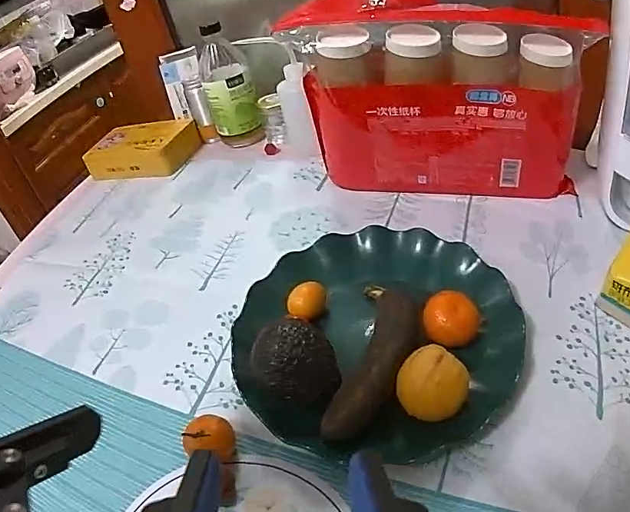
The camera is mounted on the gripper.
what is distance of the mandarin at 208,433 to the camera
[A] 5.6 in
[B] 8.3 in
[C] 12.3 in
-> C
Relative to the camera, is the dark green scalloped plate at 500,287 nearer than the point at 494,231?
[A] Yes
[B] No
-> A
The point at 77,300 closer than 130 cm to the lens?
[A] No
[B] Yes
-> B
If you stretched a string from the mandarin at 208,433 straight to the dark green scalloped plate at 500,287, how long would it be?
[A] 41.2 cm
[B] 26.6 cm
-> B
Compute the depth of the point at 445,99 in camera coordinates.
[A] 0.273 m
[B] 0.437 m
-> B
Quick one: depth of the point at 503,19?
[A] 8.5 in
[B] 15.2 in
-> B
